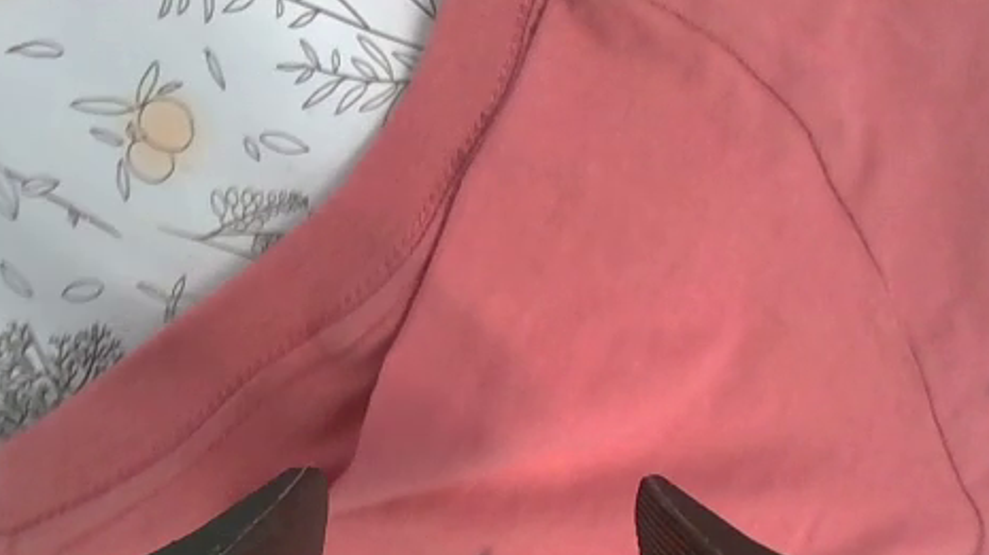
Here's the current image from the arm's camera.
Q1. Can you say whether the salmon-red t-shirt at (764, 196) must move left to come in line with the gripper, which is not moving? Yes or no?
A1. Yes.

Q2. After a forward step of 10 centimetres, would the gripper's fingertips sit short of the floral cloth at (98, 83)? Yes or no?
A2. No.

Q3. Looking at this wrist camera image, in which direction, left or right, would the floral cloth at (98, 83) have to be shifted to sit in line with the gripper?
A3. Right.

Q4. Ignoring horizontal offset, is the floral cloth at (98, 83) down or up from the salmon-red t-shirt at (764, 196) in the frame?
A4. Up.

